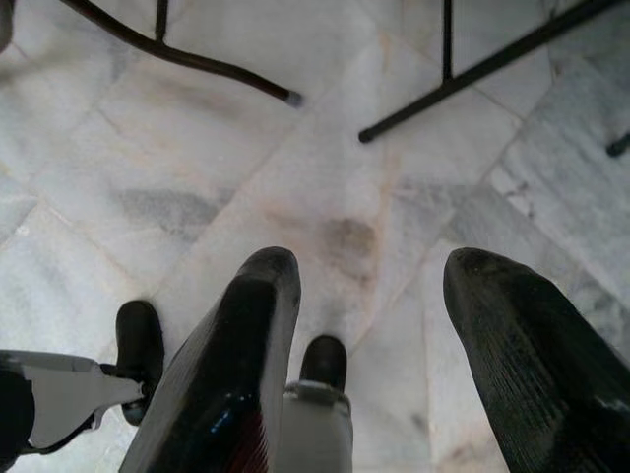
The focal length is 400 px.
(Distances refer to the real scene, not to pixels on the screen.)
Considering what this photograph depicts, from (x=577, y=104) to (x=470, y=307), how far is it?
769 millimetres

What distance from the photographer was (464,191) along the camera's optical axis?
26.13 inches

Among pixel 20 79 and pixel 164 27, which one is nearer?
pixel 164 27

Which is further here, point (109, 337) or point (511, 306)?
point (109, 337)

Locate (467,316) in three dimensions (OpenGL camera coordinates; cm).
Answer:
(3.2, -1.7, -8.5)

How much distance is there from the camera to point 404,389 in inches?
24.40

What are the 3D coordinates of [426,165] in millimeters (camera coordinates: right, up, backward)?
(187, 119, -672)

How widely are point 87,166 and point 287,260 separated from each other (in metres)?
0.740

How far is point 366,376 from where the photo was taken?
0.625 meters

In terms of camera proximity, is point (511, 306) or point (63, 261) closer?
point (511, 306)

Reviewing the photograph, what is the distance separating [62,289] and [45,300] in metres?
0.033

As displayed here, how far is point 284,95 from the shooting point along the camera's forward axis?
2.197 ft

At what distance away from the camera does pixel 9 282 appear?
67.3cm

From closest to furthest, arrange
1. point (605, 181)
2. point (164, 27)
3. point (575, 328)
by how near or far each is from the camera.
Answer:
point (575, 328) < point (164, 27) < point (605, 181)

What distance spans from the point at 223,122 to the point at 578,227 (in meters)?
0.623

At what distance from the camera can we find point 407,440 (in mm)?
610

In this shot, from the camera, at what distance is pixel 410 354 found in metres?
0.626

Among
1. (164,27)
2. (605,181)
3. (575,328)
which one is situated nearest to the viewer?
(575,328)

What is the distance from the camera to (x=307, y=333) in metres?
0.637

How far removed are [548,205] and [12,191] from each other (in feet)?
3.037

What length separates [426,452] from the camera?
607 millimetres

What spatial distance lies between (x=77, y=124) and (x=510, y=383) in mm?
828

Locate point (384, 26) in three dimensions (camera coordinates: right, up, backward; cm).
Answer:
(12.4, 38.0, -71.6)
